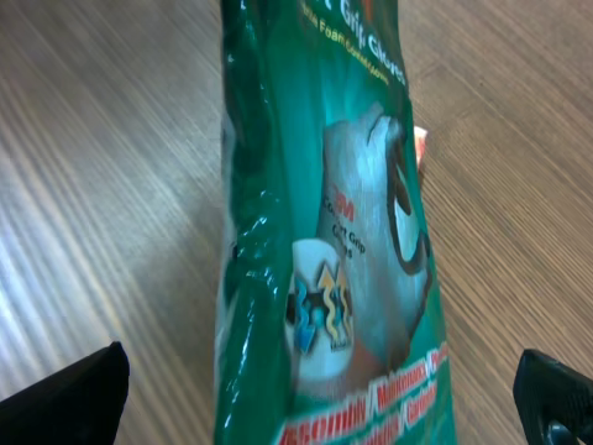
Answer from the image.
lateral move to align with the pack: Right 0.1 in.
